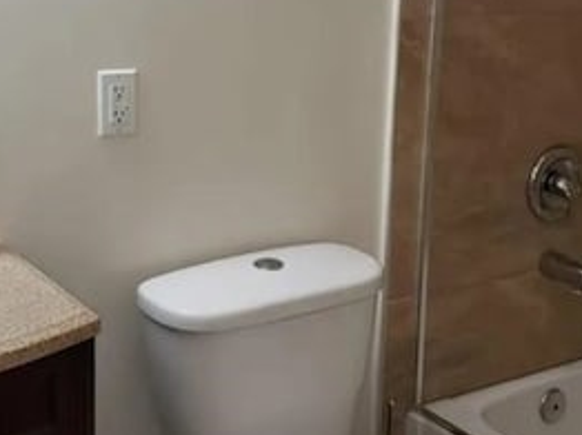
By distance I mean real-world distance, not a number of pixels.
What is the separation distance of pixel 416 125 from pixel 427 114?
0.04 meters

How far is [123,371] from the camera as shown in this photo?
2.01m

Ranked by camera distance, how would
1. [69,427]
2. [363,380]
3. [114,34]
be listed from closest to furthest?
[69,427] → [114,34] → [363,380]

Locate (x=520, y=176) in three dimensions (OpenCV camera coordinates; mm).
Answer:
(518, -93, 2392)

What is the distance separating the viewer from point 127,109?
73.3 inches

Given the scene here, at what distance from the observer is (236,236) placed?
6.75 feet

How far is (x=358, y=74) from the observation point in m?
2.12

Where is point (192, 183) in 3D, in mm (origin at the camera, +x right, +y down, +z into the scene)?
(-182, -65, 1978)

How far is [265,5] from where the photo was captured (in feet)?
6.44

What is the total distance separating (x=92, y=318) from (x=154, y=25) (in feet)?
2.05

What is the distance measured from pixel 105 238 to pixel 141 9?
411 mm

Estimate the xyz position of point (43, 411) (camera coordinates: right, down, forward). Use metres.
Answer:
(-0.33, 0.26, 1.45)

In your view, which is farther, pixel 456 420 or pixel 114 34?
pixel 456 420

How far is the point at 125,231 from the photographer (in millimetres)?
1933

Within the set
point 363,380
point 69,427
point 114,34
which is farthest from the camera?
point 363,380

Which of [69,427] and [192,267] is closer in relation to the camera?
[69,427]

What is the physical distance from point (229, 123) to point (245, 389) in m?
0.49

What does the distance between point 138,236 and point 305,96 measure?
0.42 metres

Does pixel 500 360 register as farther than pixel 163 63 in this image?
Yes

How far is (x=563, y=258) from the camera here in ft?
8.15

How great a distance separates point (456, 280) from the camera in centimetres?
237

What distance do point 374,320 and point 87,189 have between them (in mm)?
622

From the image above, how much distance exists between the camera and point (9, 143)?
1.77 metres
